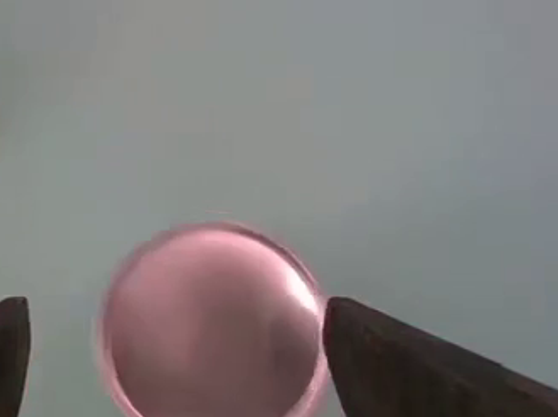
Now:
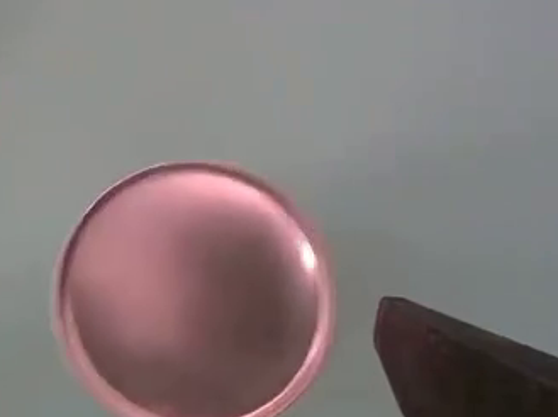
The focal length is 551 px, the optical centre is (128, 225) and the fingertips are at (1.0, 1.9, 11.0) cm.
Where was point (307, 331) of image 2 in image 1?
[308, 369]
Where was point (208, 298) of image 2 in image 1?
[227, 340]
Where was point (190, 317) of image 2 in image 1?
[210, 356]
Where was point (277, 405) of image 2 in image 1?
out of view
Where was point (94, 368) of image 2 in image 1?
[124, 394]
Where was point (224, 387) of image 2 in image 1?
[233, 416]
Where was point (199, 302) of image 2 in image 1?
[219, 343]
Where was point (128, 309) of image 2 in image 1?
[159, 346]
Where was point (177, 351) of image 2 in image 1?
[196, 385]
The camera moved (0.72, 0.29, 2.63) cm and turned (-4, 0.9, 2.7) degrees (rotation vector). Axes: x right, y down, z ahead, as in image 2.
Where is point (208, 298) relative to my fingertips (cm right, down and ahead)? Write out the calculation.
Match in image 1: (227, 340)
Lens distortion: small
Corrected for the turn = (227, 340) rotated by (4, -0.9, -2.7) degrees = (221, 296)
Parallax in x = 221 - 208 = 13 px
Pixels from centre = 221 - 128 = 93 px
Depth = (focal length * move right - pixels from centre * move ahead) / parallax = (551 * 0.72 - 93 * 2.63) / 13 = (396.72 - 244.59) / 13 = 152.13 / 13 = 11.7 cm
Right of the camera = (x - centre x) * depth / focal length = (208 - 128) * 11.7 / 551 = 1.7 cm
Down from the camera = (y - centre y) * depth / focal length = (298 - 225) * 11.7 / 551 = 1.6 cm
From the fingertips = (right, down, depth) - fingertips = (1.7, 1.6, 11.7) - (1.0, 1.9, 11.0) = (0.7, -0.3, 0.7) cm
If I closed now, would that point be between the fingertips? maybe
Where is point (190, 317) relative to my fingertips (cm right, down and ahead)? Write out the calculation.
Match in image 1: (210, 356)
Lens distortion: small
Corrected for the turn = (210, 356) rotated by (4, -0.9, -2.7) degrees = (205, 312)
Parallax in x = 205 - 190 = 15 px
Pixels from centre = 205 - 128 = 77 px
Depth = (focal length * move right - pixels from centre * move ahead) / parallax = (551 * 0.72 - 77 * 2.63) / 15 = (396.72 - 202.51) / 15 = 194.21 / 15 = 12.9 cm
Right of the camera = (x - centre x) * depth / focal length = (190 - 128) * 12.9 / 551 = 1.5 cm
Down from the camera = (y - centre y) * depth / focal length = (317 - 225) * 12.9 / 551 = 2.2 cm
From the fingertips = (right, down, depth) - fingertips = (1.5, 2.2, 12.9) - (1.0, 1.9, 11.0) = (0.5, 0.3, 1.9) cm
If I closed now, would that point be between the fingertips? no
